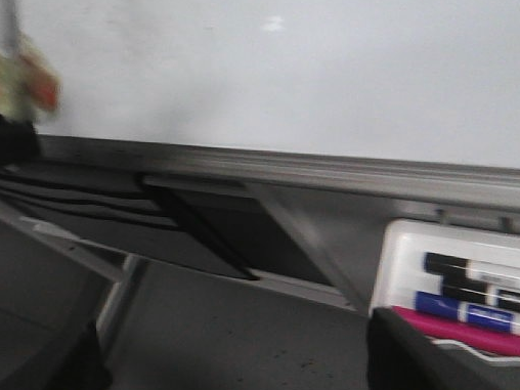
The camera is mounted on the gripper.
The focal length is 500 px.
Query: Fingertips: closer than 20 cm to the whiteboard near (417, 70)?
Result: yes
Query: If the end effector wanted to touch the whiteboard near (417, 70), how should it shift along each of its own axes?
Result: right 8.4 cm, up 5.2 cm, forward 13.2 cm
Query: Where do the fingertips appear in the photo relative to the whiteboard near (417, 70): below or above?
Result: below
